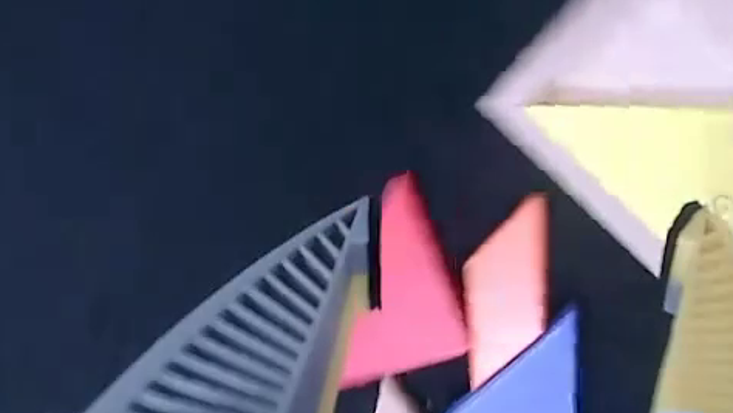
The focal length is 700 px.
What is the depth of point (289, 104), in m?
0.256
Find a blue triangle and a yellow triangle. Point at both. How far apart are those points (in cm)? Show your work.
Blue triangle: pixel (529, 399), depth ≈ 24.7 cm
Yellow triangle: pixel (656, 158), depth ≈ 22.7 cm
Gap in the image plane ≈ 9.4 cm
Depth gap = 24.7 - 22.7 = 2.0 cm
Total distance = sqrt(gap in the image plane^2 + depth gap^2) = sqrt(9.4^2 + 2.0^2) = 9.6 cm
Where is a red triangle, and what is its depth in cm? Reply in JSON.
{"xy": [416, 330], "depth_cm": 25.6}
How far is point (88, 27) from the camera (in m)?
0.267
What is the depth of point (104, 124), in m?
0.275
